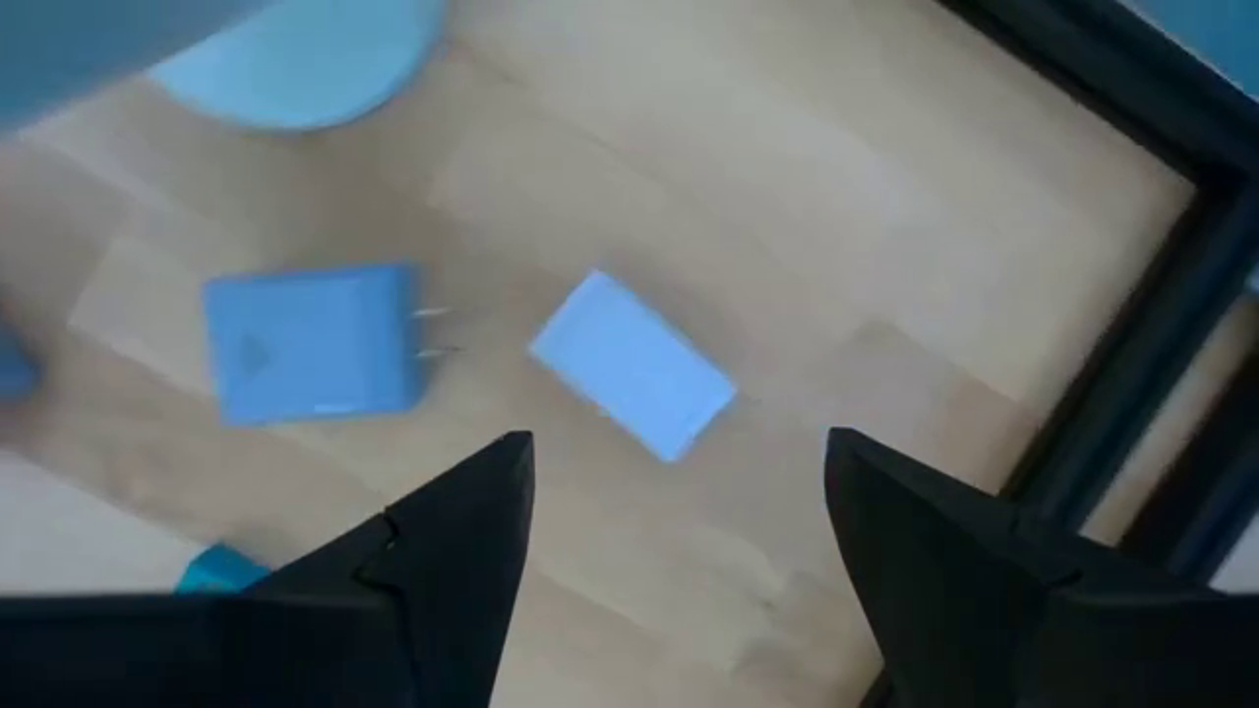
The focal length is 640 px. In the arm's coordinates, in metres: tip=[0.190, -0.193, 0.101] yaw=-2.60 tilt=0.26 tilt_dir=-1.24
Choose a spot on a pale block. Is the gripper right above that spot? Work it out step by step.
Pale block: pixel (634, 390)
Spot straight below the gripper: (641, 374)
Offset right in the image ≈ -0.002 m
Offset up in the image ≈ -0.005 m
Image right, in the arm's axes = (cos(yaw), sin(yaw)) = (cos(-2.60), sin(-2.60)) = (-0.857, -0.516)
Image up, in the arm's axes = (-sin(yaw), cos(yaw)) = (0.516, -0.857)
Move = offset right × image right + offset up × image up = -0.002 × (-0.857, -0.516) + (-0.005) × (0.516, -0.857) = (-0.001, 0.005) m
Goal = tip + move = (0.190, -0.193) + (-0.001, 0.005) = (0.189, -0.188) m
Length of the move = √((-0.001)² + 0.005²) = 0.005 m
Lined up (within 0.02 m)? 0.005 < 0.02, so yes
